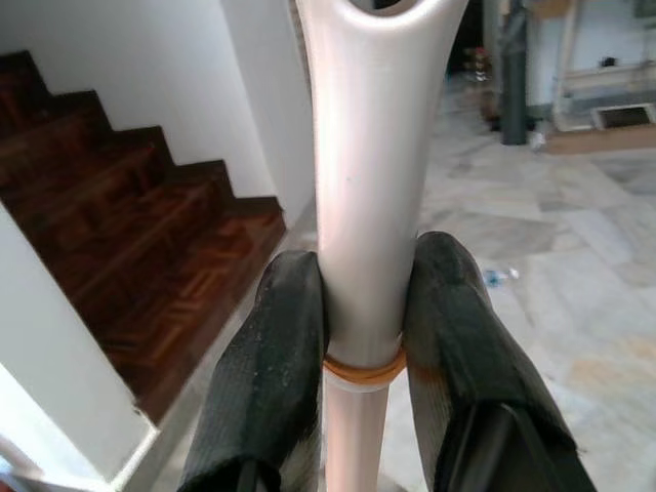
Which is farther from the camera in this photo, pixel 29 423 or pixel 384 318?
pixel 29 423

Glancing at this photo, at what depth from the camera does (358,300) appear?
8.5cm

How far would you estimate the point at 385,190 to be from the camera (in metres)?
0.07

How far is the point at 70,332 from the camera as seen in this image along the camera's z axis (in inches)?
30.40

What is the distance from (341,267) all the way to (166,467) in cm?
107.1

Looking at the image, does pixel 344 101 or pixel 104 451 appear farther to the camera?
pixel 104 451

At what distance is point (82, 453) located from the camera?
79.3cm

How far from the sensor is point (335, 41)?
0.201 ft

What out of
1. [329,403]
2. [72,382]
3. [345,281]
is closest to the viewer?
[345,281]

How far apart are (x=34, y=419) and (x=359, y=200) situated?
0.94m

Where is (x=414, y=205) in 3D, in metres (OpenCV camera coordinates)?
(0.016, -0.007, 0.078)

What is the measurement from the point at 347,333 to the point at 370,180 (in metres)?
0.04

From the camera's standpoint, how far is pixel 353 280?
0.08 m

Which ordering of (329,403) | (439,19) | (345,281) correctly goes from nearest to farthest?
(439,19) < (345,281) < (329,403)

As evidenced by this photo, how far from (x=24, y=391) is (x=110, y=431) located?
0.19 metres

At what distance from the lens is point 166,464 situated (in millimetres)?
951

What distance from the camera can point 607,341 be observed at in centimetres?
99.5

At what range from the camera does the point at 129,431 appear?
87.6cm

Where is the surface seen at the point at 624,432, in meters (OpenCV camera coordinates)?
(0.585, 0.372, 0.827)

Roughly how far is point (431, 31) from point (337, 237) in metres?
0.04

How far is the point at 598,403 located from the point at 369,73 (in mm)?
1054

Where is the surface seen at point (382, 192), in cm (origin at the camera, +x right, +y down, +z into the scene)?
(0.9, -0.9, 7.2)

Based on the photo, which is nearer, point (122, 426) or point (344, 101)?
point (344, 101)
